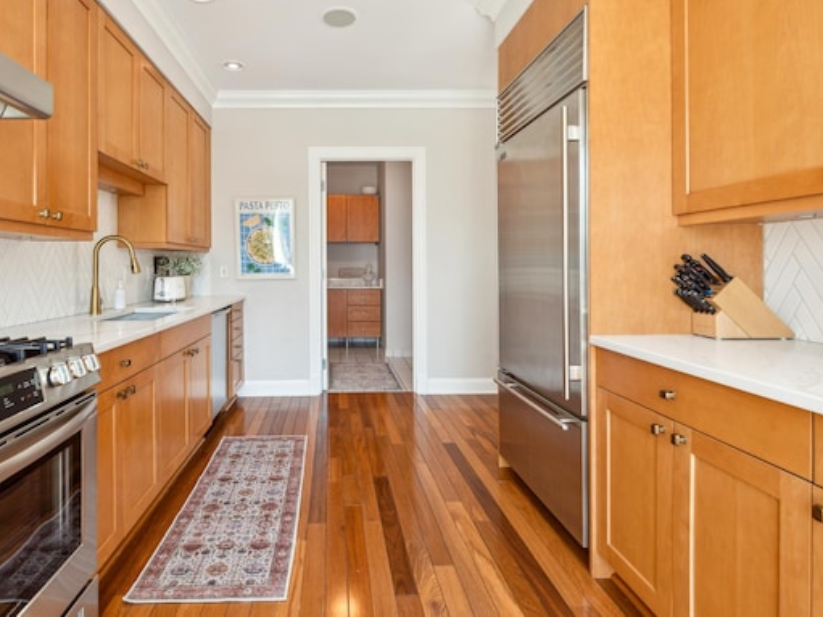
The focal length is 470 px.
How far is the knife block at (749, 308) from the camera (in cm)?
162.4
